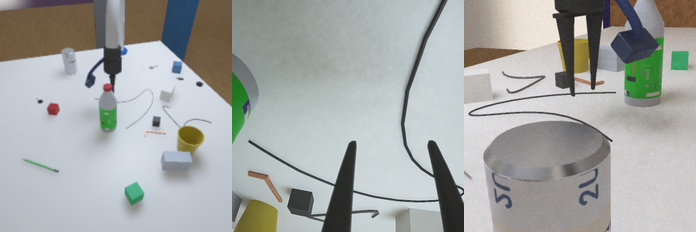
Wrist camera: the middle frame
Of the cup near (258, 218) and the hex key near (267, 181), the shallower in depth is the hex key.
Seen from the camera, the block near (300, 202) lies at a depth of 24.7 centimeters.
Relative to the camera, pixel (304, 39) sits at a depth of 11.7 centimeters.
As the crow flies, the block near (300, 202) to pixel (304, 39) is 21.3 centimeters.
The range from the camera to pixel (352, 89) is 13.8 centimeters.
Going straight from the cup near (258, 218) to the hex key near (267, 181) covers 12.0 centimeters.
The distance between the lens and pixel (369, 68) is 12.5 centimeters.
